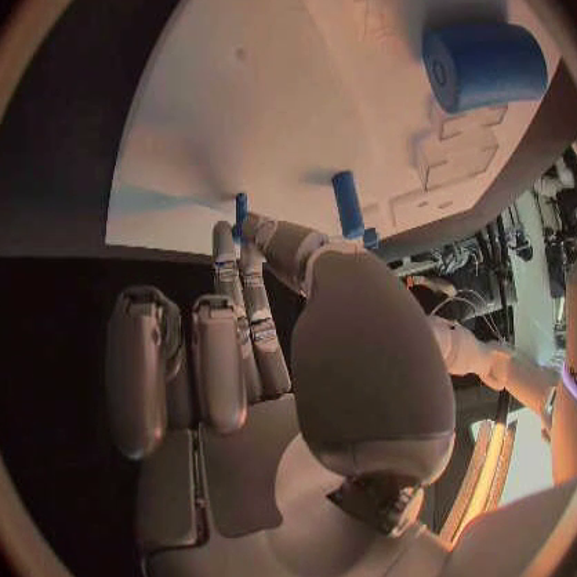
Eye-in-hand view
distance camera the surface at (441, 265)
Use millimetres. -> Approximately 1280 mm.
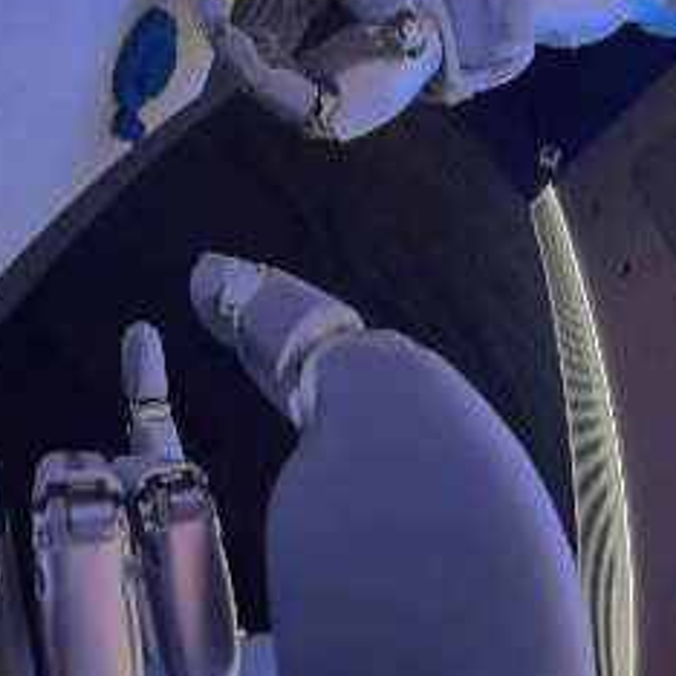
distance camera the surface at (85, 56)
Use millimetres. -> Approximately 171 mm.
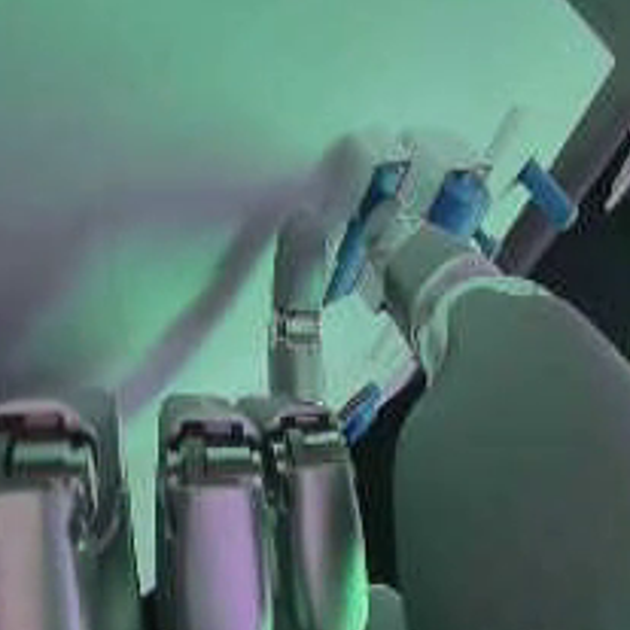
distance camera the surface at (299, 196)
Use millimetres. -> Approximately 129 mm.
